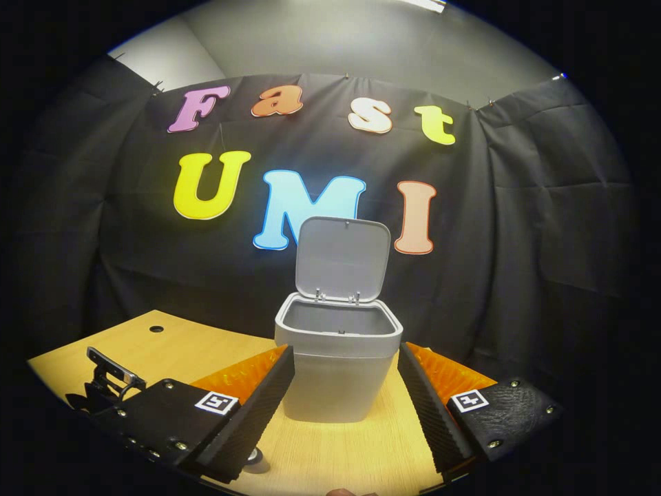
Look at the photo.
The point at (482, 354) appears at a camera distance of 27.2 in.
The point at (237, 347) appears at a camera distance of 23.7 in.
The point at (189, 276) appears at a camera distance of 27.4 in.
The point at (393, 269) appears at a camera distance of 30.4 in.
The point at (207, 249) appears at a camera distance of 28.0 in.
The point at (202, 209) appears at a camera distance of 27.8 in.
